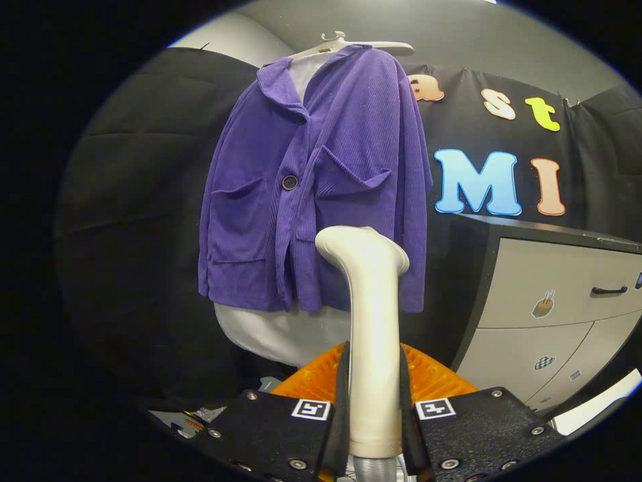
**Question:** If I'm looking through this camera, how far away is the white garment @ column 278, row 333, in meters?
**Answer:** Roughly 0.289 m from the viewpoint.

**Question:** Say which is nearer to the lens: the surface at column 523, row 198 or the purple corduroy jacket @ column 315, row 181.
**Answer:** The purple corduroy jacket @ column 315, row 181 is nearer the lens.

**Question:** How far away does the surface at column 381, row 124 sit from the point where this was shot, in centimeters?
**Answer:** It's roughly 26.4 cm from the lens.

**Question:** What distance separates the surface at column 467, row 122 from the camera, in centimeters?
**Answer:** Its depth is about 65.7 cm.

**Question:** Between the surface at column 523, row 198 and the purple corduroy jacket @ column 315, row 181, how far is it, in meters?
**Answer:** ~0.823 m

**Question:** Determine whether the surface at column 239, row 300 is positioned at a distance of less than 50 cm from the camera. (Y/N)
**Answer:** Y

